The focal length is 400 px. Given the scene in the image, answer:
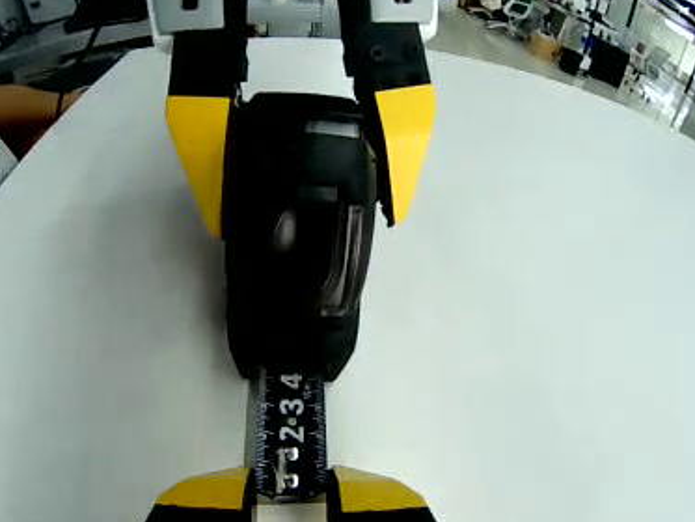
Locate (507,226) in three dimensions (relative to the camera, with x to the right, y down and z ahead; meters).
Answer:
(0.099, -0.022, 0.229)

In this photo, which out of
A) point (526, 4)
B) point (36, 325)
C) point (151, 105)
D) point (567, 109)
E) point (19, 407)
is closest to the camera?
point (19, 407)

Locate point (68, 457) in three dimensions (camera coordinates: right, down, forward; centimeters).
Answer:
(-10.0, 7.3, 10.5)

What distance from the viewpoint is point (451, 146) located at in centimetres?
28.5

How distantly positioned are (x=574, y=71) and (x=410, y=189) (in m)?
4.781

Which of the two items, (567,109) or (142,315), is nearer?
(142,315)

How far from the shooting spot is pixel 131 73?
0.346m

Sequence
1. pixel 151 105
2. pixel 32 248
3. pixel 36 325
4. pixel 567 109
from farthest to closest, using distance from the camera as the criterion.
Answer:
pixel 567 109
pixel 151 105
pixel 32 248
pixel 36 325

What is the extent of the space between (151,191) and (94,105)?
177 mm

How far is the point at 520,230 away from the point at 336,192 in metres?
0.160

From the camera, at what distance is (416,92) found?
122mm

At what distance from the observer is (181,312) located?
15.8 centimetres

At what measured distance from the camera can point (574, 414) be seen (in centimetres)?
14.9

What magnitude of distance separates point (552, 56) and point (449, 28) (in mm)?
1245

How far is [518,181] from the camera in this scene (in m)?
0.267

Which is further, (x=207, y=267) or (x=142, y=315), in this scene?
(x=207, y=267)

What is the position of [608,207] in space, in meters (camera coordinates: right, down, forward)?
(0.215, -0.045, 0.271)

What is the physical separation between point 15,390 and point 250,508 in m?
0.123

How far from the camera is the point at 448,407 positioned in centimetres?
14.6

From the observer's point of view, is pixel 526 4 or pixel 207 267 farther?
pixel 526 4

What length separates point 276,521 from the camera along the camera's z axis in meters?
0.108

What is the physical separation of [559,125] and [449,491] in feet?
1.260

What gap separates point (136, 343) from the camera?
0.472 ft
